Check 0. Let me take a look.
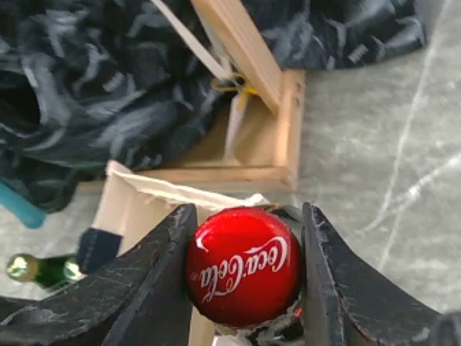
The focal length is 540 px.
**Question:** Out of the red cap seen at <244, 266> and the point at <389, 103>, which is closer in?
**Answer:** The red cap seen at <244, 266>

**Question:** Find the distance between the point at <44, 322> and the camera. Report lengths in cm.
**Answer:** About 7.3 cm

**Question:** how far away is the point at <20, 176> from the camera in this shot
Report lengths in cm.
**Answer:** About 56.2 cm

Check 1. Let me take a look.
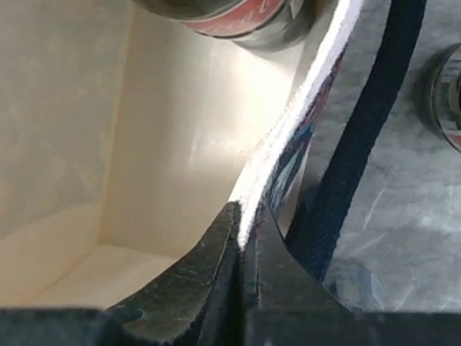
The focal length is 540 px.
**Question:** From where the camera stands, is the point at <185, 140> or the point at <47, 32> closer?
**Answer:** The point at <47, 32>

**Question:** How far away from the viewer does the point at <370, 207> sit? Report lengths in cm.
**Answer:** About 35.4 cm

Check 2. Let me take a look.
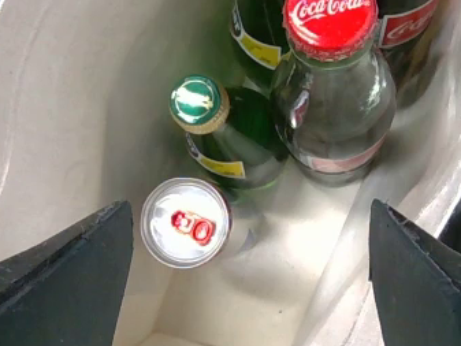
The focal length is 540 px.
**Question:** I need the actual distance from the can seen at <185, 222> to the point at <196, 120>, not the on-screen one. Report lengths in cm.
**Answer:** About 7.4 cm

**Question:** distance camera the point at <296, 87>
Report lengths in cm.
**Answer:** About 21.7 cm

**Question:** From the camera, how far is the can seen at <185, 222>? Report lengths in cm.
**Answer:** About 30.9 cm

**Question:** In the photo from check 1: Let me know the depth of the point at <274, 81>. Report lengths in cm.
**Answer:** About 35.1 cm

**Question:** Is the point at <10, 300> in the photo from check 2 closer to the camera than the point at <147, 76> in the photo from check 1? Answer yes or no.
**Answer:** Yes

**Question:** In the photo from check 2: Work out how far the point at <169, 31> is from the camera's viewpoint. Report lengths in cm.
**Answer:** About 32.3 cm

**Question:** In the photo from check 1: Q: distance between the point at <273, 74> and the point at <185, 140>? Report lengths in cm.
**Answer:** About 7.6 cm

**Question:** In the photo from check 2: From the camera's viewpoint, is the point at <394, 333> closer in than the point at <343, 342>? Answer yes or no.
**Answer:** Yes

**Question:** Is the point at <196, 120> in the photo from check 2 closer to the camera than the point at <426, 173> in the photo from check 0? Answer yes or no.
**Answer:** Yes

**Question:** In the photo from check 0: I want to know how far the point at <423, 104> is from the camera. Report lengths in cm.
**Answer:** About 64.3 cm

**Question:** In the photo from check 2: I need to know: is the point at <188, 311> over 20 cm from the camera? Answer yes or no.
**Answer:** Yes

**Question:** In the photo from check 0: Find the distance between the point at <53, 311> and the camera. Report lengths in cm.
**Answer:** About 7.8 cm

